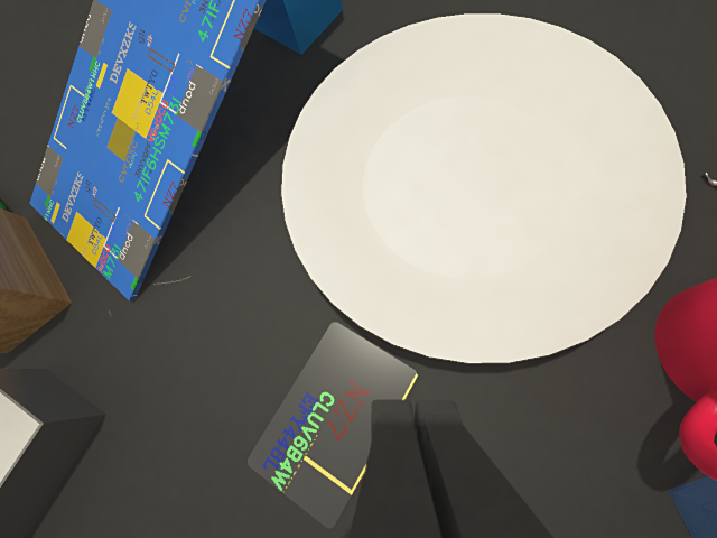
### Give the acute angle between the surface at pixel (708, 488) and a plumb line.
0°

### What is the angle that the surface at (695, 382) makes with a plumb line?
4°

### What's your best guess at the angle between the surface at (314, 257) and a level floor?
25°

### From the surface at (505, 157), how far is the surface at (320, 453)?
0.19 metres

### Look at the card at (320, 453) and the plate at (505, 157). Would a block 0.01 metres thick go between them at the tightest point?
yes

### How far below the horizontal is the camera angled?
73°

